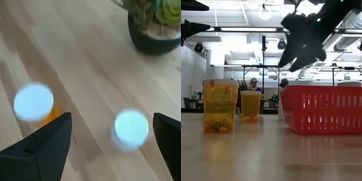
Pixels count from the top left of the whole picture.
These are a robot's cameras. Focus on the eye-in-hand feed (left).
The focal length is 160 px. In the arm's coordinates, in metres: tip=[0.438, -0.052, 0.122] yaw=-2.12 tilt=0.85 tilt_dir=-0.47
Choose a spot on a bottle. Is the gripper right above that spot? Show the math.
Bottle: pixel (130, 127)
Going straight down, the gripper lands at: (115, 138)
Gap right in the picture ≈ 0.015 m
Gap up in the picture ≈ 0.009 m
Picture right, in the arm's axes = (cos(yaw), sin(yaw)) = (cos(-2.12), sin(-2.12)) = (-0.522, -0.853)
Picture up, in the arm's axes = (-sin(yaw), cos(yaw)) = (0.853, -0.522)
Move = gap right × picture right + gap up × picture up = 0.015 × (-0.522, -0.853) + 0.009 × (0.853, -0.522) = (0.000, -0.017) m
New position = tip + move = (0.438, -0.052) + (0.000, -0.017) = (0.438, -0.069) m
Distance to move = √(0.000² + (-0.017)²) = 0.017 m
Lined up (within 0.02 m)? 0.017 < 0.02, so yes
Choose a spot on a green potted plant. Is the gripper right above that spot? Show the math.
Green potted plant: pixel (162, 20)
Going straight down, the gripper lands at: (115, 138)
Gap right in the picture ≈ 0.074 m
Gap up in the picture ≈ 0.164 m
Picture right, in the arm's axes = (cos(yaw), sin(yaw)) = (cos(-2.12), sin(-2.12)) = (-0.522, -0.853)
Picture up, in the arm's axes = (-sin(yaw), cos(yaw)) = (0.853, -0.522)
Move = gap right × picture right + gap up × picture up = 0.074 × (-0.522, -0.853) + 0.164 × (0.853, -0.522) = (0.101, -0.149) m
New position = tip + move = (0.438, -0.052) + (0.101, -0.149) = (0.539, -0.201) m
Distance to move = √(0.101² + (-0.149)²) = 0.180 m
Lined up (within 0.02 m)? 0.180 ≥ 0.02, so no
